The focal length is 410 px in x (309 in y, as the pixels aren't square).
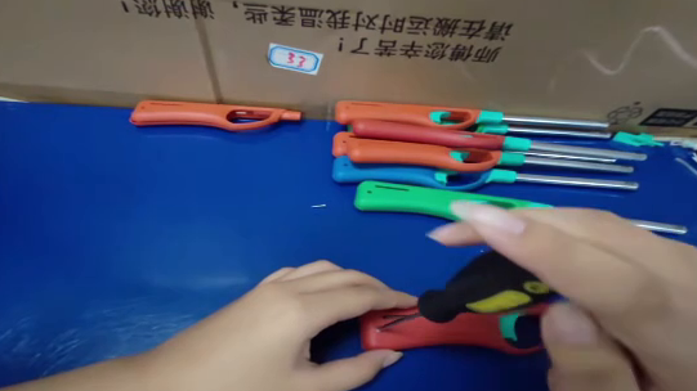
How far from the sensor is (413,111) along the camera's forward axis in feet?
1.237

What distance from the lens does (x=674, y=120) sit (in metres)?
0.425

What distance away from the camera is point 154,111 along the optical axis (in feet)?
1.214

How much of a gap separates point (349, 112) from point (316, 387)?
28.2 cm

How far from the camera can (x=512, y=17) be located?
12.43 inches

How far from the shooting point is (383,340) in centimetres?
23.6

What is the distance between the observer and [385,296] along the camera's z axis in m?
0.221

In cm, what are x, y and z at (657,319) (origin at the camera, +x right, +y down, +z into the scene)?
(7.2, 3.8, 9.7)

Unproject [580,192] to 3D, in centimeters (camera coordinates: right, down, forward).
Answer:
(20.8, -0.3, 37.9)

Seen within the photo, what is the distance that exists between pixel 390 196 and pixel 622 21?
9.32 inches

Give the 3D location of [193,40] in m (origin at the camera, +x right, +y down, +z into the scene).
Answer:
(-0.124, -0.162, 0.336)

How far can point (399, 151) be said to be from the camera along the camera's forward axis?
1.107ft

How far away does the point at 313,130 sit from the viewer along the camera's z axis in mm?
396

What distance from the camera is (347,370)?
0.685 feet
